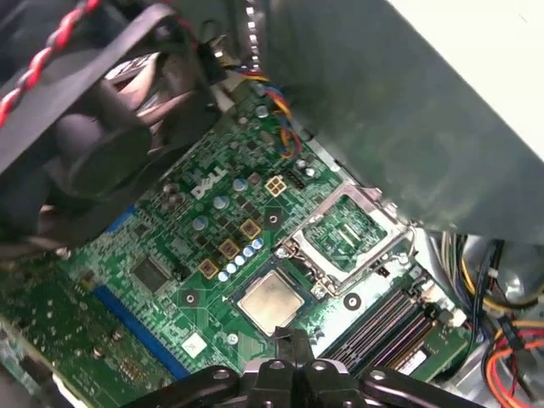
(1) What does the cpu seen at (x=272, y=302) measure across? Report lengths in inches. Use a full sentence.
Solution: From the image, the width of the cpu seen at (x=272, y=302) is estimated at 1.4 inches.
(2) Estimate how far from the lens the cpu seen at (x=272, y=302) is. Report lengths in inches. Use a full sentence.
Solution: The camera depth at the cpu seen at (x=272, y=302) is 8.5 inches.
